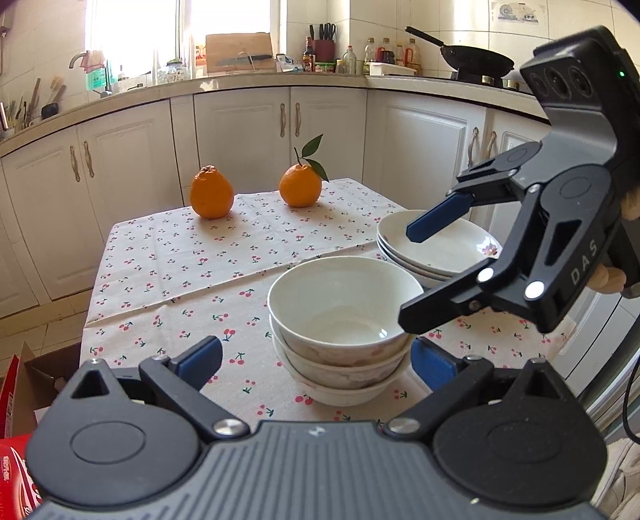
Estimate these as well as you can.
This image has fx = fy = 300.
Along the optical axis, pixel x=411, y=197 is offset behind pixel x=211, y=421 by 43.1 inches.
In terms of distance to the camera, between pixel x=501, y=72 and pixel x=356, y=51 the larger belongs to pixel x=356, y=51.
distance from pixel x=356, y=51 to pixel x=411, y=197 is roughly 33.0 inches
